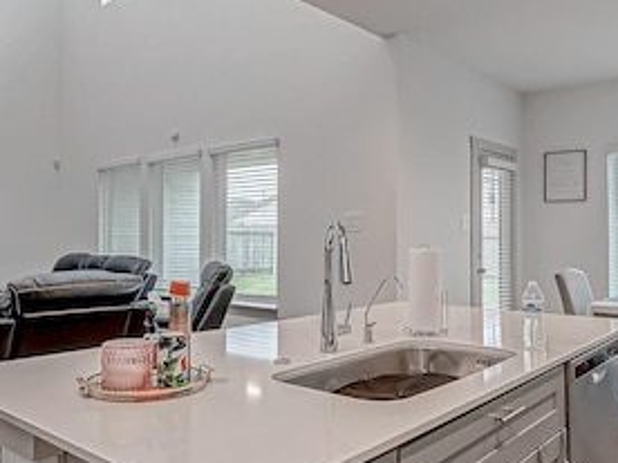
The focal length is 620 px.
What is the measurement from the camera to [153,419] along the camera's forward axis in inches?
49.0

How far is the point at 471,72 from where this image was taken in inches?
209

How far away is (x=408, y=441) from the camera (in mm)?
1178

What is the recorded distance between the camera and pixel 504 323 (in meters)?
2.44

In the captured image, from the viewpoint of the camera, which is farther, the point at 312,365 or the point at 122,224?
the point at 122,224

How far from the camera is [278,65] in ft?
17.3

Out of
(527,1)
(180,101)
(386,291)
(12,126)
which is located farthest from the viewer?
(12,126)

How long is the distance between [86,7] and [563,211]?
6.07m

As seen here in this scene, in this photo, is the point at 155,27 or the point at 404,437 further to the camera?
the point at 155,27

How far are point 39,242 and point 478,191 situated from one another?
18.0 feet

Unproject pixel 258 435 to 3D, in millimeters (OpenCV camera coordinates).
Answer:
(-91, 372, 1142)

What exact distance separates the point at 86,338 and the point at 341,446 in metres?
2.33

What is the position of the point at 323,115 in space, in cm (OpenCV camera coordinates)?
(12, -93, 492)

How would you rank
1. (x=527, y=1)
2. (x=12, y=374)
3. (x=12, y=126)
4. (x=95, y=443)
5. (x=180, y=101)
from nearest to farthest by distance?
(x=95, y=443) < (x=12, y=374) < (x=527, y=1) < (x=180, y=101) < (x=12, y=126)

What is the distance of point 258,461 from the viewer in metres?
1.00

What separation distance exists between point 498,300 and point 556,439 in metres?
4.05

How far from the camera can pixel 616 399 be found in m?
2.26

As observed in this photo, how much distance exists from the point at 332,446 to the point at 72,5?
8170 mm

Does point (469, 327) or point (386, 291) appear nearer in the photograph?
point (469, 327)

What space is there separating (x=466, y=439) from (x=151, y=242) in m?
5.71

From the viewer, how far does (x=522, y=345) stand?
1.96 m

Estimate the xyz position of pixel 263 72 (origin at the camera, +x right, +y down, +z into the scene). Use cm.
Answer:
(-40, -140, 541)

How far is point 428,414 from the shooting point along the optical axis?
4.08 ft
